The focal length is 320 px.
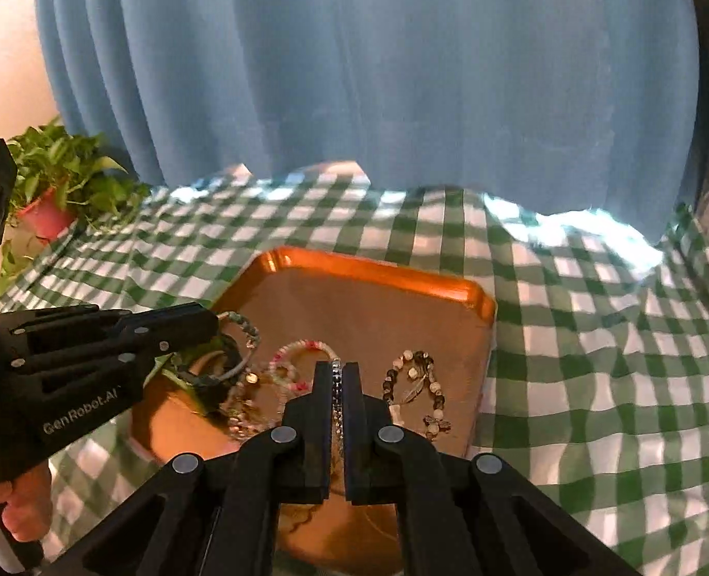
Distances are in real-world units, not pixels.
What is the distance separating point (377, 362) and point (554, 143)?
312 millimetres

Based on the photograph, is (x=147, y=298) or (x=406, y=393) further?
(x=147, y=298)

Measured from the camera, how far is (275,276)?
334 millimetres

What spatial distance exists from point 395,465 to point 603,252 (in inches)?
16.05

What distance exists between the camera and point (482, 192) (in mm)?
375

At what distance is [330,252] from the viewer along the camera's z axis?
32.6 cm

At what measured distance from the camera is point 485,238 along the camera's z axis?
0.338 meters

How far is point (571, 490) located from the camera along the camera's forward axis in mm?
141

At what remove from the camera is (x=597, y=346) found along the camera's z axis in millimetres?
214

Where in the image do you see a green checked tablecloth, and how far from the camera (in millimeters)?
(597, 353), 206 millimeters

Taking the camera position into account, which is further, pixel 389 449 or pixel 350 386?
pixel 350 386

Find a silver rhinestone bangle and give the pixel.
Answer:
[337, 404]

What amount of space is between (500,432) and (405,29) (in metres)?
0.393

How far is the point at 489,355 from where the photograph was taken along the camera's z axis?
217mm

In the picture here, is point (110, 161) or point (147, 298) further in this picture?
point (110, 161)

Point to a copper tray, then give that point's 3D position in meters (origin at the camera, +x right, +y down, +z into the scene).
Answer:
[391,275], at (0.035, -0.012, 0.303)

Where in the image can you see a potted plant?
[61, 188]

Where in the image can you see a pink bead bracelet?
(297,348)

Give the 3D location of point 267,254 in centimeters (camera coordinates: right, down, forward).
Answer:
(-9.6, -3.8, 34.1)

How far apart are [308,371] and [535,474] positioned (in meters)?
0.188

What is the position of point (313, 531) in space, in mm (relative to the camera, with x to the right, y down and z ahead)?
(-23, 149, 151)

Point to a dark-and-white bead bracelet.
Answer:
[417, 384]

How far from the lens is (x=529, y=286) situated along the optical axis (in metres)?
0.284
